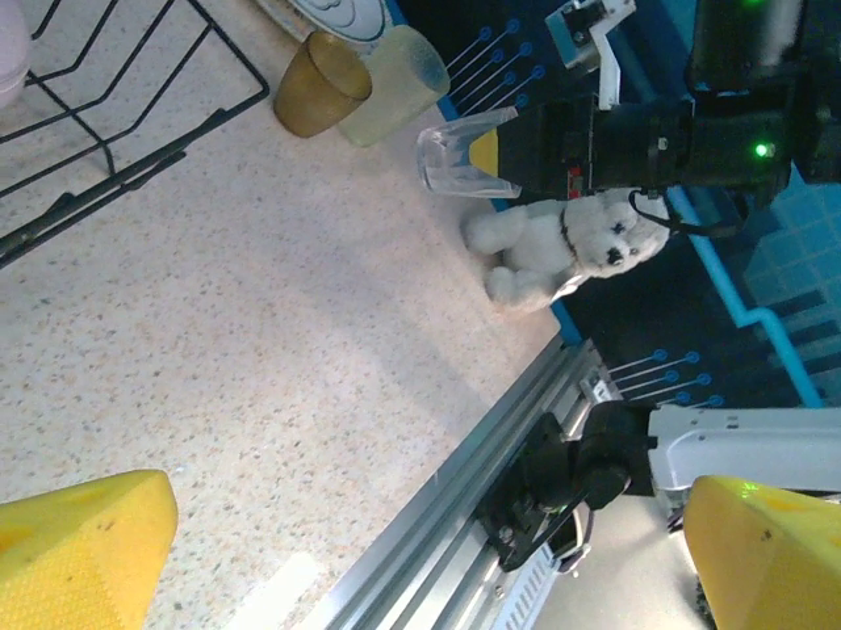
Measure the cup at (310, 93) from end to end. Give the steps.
Real size: about 9.7 cm
Endpoints: (281, 123), (354, 51)
Apparent size = sqrt((354 - 281)^2 + (123 - 51)^2) = 103 px
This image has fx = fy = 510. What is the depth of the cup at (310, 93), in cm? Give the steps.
Depth = focal length * real size / apparent size = 510 * 9.7 / 103 = 48.0 cm
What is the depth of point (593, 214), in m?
0.552
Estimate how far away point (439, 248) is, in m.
0.609
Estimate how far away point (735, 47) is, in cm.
27.9
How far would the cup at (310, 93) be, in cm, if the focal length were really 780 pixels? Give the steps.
Depth = focal length * real size / apparent size = 780 * 9.7 / 103 = 73.5 cm
